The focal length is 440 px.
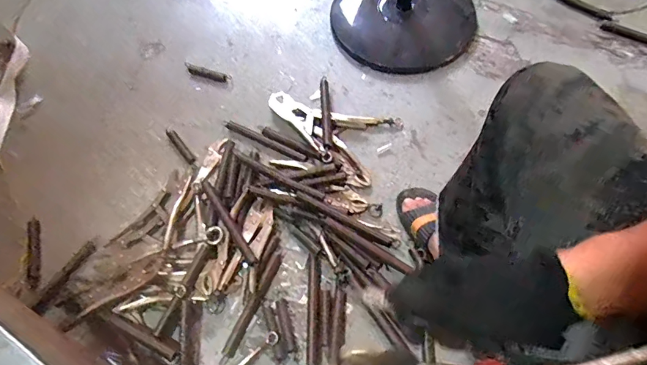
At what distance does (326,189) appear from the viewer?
2.935 feet

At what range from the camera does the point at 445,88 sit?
1010 millimetres

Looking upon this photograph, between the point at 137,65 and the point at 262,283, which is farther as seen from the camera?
the point at 137,65

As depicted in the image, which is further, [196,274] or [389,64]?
[389,64]

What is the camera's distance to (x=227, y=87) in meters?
1.044

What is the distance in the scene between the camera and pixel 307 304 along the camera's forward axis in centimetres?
80.7

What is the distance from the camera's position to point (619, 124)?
412 mm

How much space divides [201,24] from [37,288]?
2.345ft

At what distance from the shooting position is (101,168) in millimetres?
960

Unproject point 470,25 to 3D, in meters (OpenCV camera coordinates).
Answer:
(0.365, -0.389, 1.088)

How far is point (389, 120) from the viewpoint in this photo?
97.5 cm

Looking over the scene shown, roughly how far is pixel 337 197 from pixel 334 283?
6.87 inches

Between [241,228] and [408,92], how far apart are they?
19.29 inches

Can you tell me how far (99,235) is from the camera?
0.875 m

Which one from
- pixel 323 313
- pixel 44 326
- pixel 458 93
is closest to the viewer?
pixel 44 326

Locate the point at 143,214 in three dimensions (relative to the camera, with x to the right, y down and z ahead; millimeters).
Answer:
(-360, 63, 876)

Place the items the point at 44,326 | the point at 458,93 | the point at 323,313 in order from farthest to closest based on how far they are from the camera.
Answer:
the point at 458,93, the point at 323,313, the point at 44,326

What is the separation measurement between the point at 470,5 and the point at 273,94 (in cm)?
55.8

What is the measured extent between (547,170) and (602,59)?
2.693 ft

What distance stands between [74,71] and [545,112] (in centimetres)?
108.4

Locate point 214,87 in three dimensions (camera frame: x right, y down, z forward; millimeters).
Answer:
(-259, -226, 1047)

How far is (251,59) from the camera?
3.522 ft

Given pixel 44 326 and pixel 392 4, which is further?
pixel 392 4
